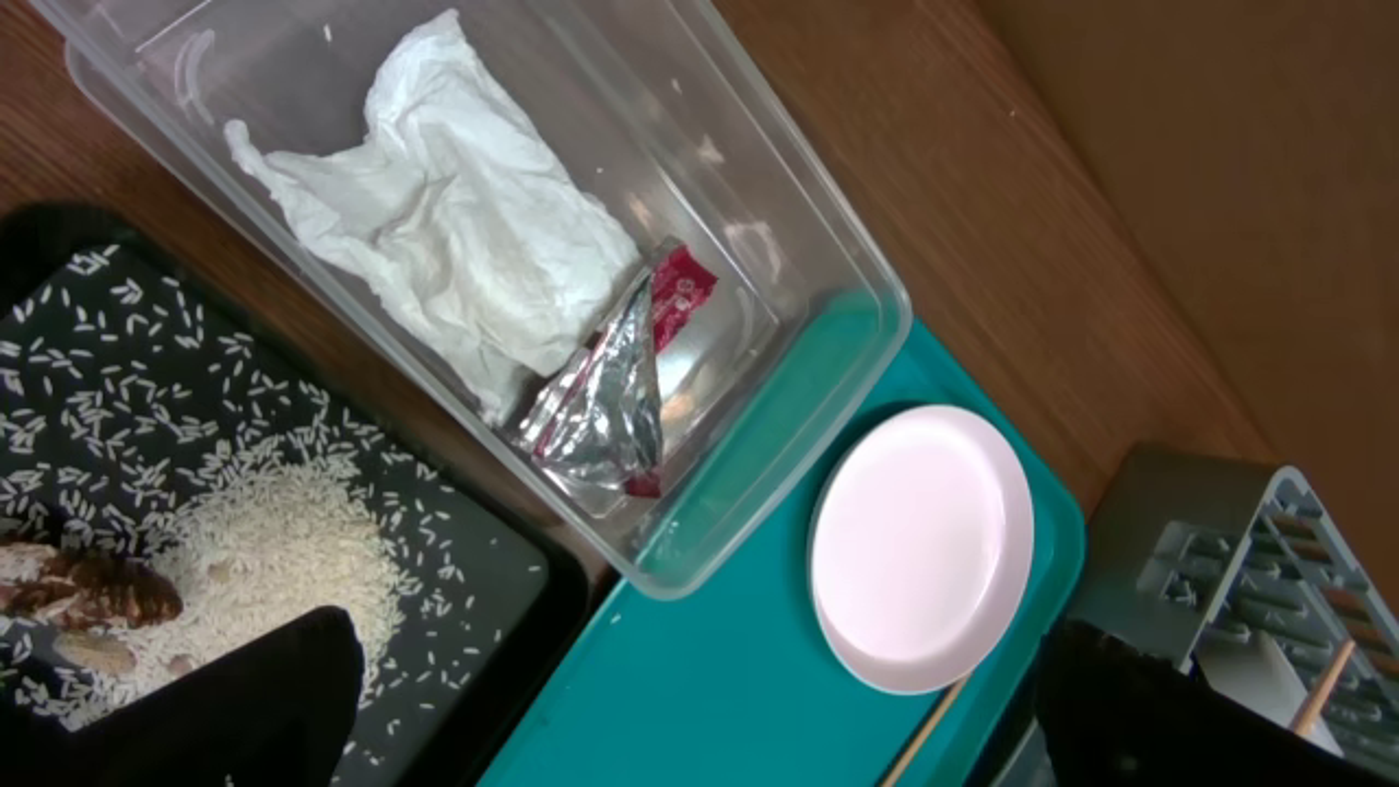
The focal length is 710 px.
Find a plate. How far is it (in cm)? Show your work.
Position in the image: (925, 512)
Edges: (899, 691), (943, 408)
Apparent size = sqrt((943 - 899)^2 + (691 - 408)^2) = 286 px
Physical size: about 18.7 cm
Depth = focal length * physical size / apparent size = 710 * 18.7 / 286 = 46.4 cm
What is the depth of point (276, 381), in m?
0.313
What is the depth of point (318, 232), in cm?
28.4
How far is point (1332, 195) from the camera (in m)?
0.443
